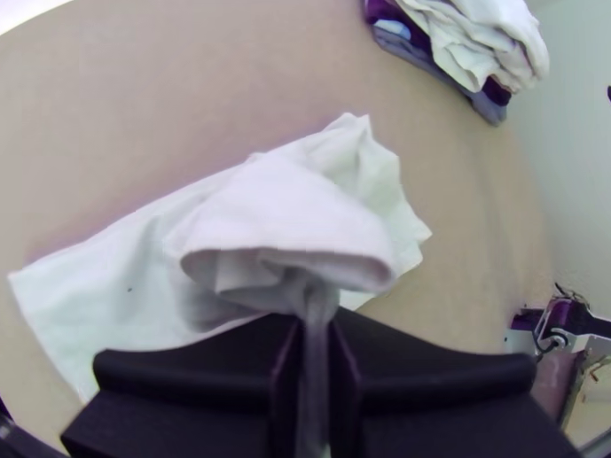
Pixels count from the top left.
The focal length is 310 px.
The camera's distance to the surface at (223, 33) comes out to 9.9 inches.
The range from the camera to the surface at (525, 296) is 18.6 inches.
The real-world distance between the surface at (290, 47) and the surface at (223, 33) is approximately 2.9 inches.
In this image, the depth of the surface at (150, 90) is roughly 8.6 inches.
The surface at (131, 159) sits 8.2 inches from the camera.
From the lens, the surface at (103, 344) is about 6.8 inches away.
The real-world distance between the surface at (525, 296) and the surface at (131, 159) is approximately 25.5 inches.
